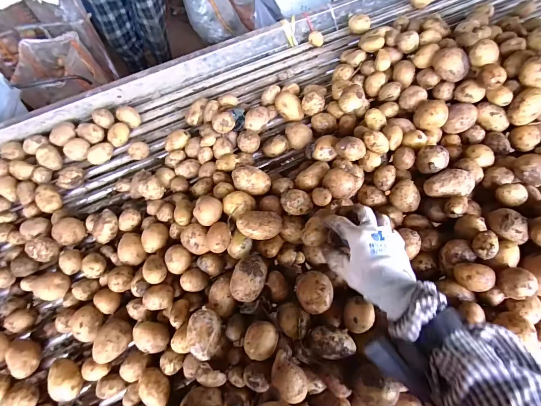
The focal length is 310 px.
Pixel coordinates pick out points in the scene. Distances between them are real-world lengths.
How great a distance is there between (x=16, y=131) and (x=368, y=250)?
0.757m

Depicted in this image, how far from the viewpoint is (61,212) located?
0.600m

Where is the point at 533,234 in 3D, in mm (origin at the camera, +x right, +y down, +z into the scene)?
(375, 45, 442)

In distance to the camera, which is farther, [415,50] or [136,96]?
[136,96]

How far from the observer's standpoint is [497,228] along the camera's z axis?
463 millimetres

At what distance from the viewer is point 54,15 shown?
4.664 feet

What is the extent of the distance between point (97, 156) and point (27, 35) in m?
1.621

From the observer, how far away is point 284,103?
649 mm

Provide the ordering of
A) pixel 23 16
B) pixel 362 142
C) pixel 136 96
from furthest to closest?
pixel 23 16
pixel 136 96
pixel 362 142

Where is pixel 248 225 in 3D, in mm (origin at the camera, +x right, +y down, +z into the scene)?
(-35, 35, 479)

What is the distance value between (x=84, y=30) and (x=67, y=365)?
1.664 m

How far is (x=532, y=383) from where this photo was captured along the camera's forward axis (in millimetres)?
268

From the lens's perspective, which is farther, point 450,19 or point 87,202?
point 450,19

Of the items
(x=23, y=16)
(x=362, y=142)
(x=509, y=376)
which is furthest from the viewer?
(x=23, y=16)

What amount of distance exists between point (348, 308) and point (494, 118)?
17.46 inches

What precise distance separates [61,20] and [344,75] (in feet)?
4.904

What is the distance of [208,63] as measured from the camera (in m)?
0.740

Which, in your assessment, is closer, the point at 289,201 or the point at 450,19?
the point at 289,201

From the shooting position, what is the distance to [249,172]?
535mm

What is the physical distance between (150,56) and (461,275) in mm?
1729

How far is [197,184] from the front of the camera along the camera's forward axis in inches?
23.23

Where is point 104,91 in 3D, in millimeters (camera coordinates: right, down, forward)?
(-374, -251, 697)

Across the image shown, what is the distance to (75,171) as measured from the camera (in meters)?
0.624
